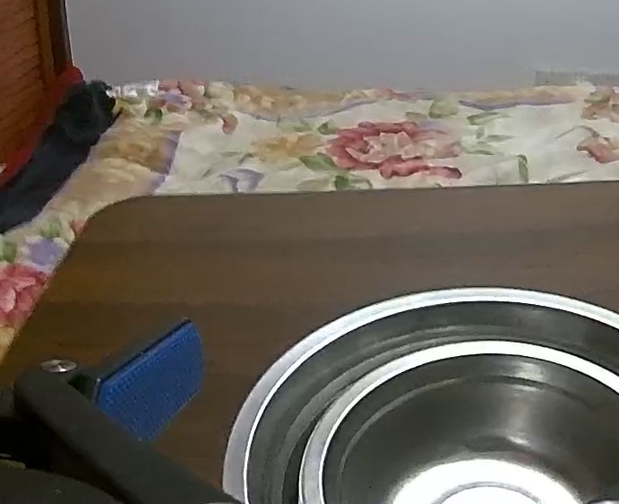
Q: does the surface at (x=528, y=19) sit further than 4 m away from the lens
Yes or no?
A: No.
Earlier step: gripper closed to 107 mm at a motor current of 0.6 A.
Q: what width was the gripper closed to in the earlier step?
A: 107 mm
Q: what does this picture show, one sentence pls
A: A view from a gripper over a tabletop holding nested round metalware, with flowery fabric in the background.
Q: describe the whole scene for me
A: Shiny metal bowls or dishes, one inside the other, sit on a brown wood-look surface, with a black gripper arm and its blue pad at the lower left. Behind the surface is a floral-patterned cloth with some dark fabric on its left side, against a plain greyish wall.
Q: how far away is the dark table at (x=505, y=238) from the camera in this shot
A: 0.5 m.
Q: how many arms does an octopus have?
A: Eight
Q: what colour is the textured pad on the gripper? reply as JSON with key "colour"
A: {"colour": "blue"}
